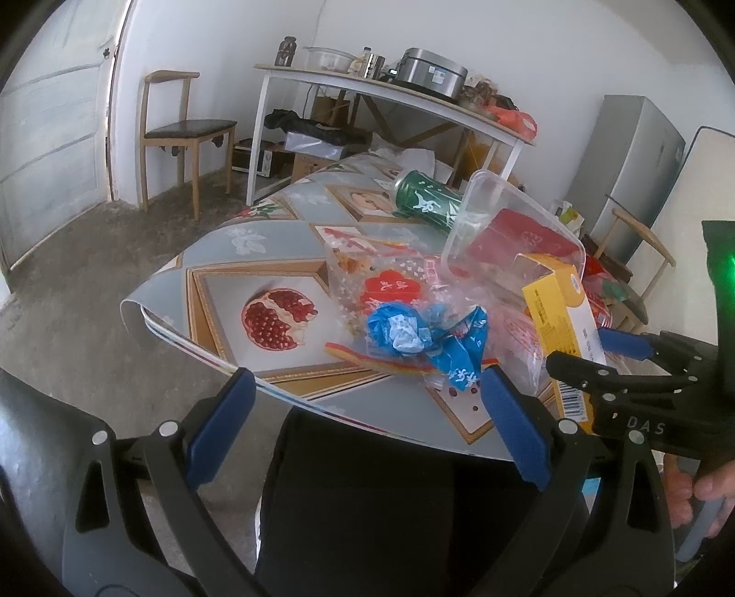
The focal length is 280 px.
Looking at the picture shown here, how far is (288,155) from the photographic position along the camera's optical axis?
1.755 m

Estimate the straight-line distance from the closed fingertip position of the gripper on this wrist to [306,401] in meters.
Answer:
0.053

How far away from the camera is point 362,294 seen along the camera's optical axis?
23.6 cm

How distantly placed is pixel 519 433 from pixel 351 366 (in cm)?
12.5

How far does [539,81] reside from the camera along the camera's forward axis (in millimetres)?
1468

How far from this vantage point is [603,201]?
4.567 ft

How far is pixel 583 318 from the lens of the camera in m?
0.157

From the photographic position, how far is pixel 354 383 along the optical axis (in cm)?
17.3

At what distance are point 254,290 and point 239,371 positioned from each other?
0.410 ft

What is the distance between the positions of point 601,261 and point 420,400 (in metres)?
1.502

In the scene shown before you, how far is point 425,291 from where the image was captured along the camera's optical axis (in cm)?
24.7

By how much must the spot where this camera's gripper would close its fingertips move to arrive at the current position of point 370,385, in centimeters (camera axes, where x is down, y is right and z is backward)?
(2.5, 0.1, -4.5)

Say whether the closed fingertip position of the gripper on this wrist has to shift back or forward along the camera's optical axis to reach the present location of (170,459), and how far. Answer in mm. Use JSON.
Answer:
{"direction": "back", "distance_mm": 82}

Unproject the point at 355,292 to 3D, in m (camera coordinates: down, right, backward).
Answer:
(0.000, -0.011, -0.233)

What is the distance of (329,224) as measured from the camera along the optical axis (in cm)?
33.1

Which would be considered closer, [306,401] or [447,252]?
[306,401]

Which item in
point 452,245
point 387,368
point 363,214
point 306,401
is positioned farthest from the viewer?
point 363,214

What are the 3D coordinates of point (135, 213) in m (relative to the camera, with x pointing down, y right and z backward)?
(-0.395, -1.165, -1.011)

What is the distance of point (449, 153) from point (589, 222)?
1.160 m

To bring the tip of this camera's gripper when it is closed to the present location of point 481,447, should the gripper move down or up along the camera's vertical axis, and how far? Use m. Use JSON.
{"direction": "down", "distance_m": 0.067}

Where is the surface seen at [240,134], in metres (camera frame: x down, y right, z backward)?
(-1.104, -0.896, -1.598)

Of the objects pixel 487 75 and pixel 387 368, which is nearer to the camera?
pixel 387 368

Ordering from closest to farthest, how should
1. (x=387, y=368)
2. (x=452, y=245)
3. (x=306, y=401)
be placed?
(x=306, y=401) → (x=387, y=368) → (x=452, y=245)

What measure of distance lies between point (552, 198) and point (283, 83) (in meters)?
2.448

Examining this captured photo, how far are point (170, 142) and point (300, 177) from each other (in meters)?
0.691

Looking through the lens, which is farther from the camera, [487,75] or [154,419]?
[487,75]

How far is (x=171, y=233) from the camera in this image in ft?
3.237
